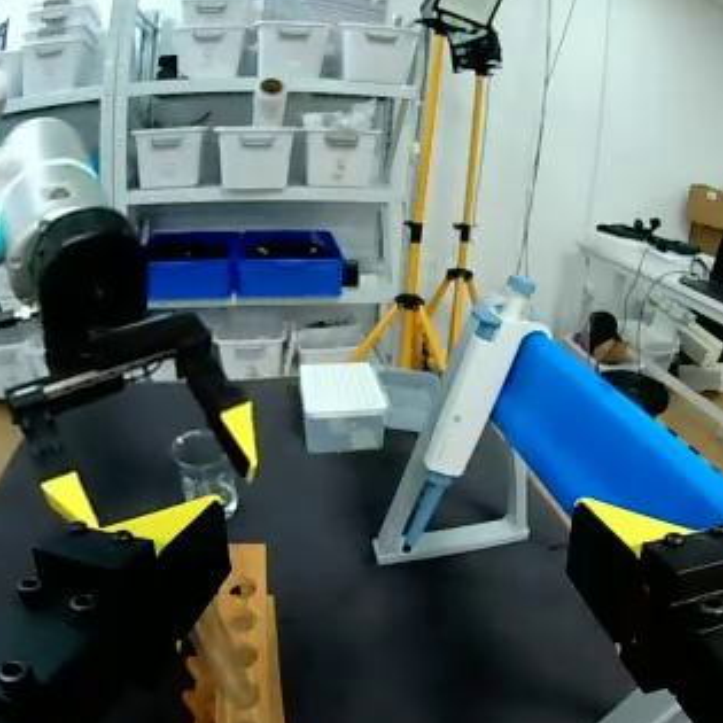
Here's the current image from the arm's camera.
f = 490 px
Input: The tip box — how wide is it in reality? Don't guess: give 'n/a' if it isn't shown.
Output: about 0.109 m
